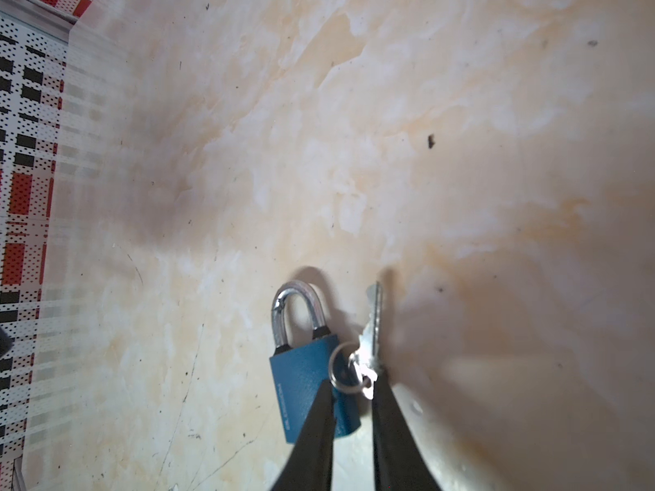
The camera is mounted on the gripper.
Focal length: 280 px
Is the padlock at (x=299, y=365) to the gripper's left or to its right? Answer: Left, judging by the image.
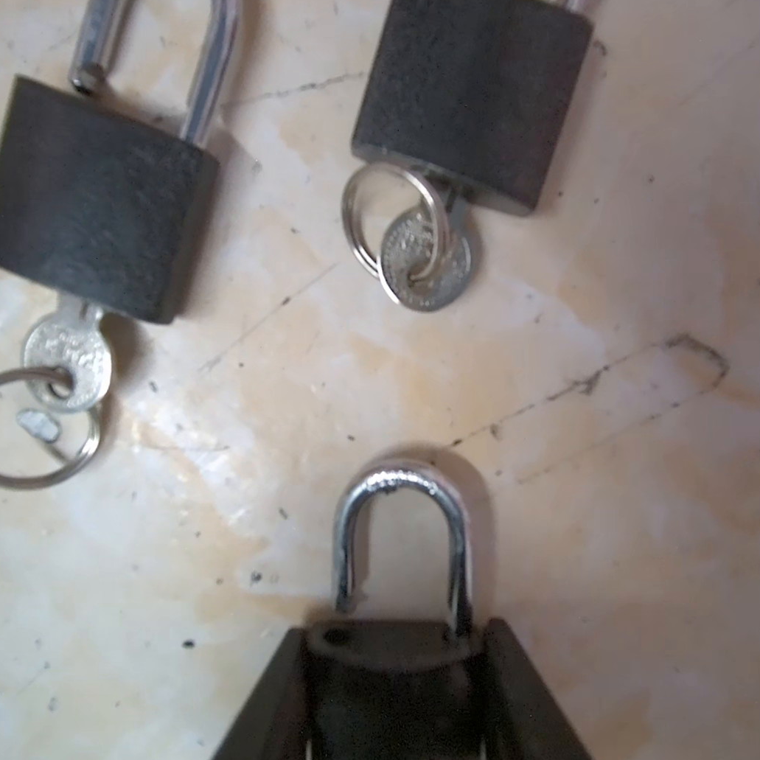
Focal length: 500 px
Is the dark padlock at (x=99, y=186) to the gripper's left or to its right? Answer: Left, judging by the image.
